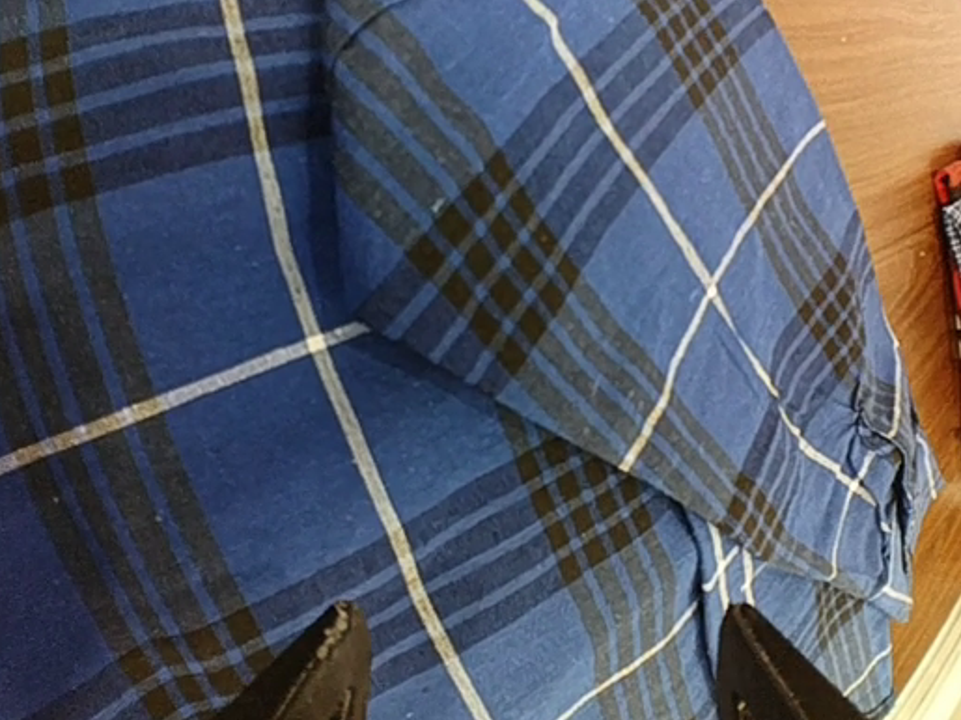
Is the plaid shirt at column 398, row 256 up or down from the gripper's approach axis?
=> Up
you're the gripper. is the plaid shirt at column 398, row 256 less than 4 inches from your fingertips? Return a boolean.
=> True
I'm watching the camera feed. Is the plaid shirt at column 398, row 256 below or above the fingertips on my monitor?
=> Above
